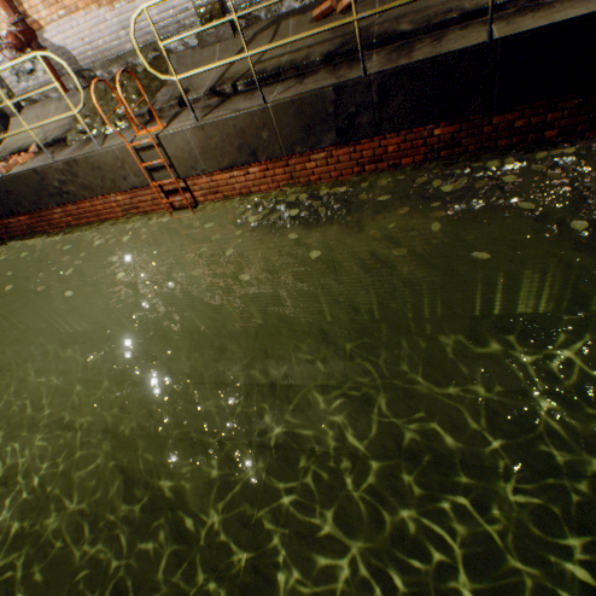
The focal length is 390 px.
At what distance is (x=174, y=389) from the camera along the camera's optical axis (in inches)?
342

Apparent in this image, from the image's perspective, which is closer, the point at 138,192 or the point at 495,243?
the point at 495,243

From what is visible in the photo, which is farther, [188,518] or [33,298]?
[33,298]

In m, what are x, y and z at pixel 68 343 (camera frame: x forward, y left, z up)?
(10.34, 6.41, -1.27)

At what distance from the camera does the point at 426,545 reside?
572cm

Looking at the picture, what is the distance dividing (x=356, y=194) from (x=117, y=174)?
375cm

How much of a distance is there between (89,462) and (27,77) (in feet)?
26.7

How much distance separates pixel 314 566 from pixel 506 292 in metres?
5.39

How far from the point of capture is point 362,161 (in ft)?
17.5

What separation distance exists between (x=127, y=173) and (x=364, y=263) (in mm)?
4087

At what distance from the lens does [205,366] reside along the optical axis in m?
8.66

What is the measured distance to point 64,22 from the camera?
6806mm

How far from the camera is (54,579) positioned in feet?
22.2

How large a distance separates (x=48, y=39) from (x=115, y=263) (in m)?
4.11

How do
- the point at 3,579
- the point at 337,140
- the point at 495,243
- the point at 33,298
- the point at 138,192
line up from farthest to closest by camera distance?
1. the point at 33,298
2. the point at 3,579
3. the point at 138,192
4. the point at 495,243
5. the point at 337,140

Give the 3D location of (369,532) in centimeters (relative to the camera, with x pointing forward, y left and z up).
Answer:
(602, -114, -376)

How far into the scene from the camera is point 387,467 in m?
6.50

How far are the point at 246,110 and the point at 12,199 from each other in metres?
4.97

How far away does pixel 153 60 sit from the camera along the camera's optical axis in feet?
22.0

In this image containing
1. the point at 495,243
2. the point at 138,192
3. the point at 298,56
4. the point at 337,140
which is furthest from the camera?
the point at 138,192

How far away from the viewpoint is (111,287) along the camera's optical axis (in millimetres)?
8450

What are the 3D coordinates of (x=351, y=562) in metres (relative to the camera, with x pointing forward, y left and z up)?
(5.81, -0.82, -4.12)
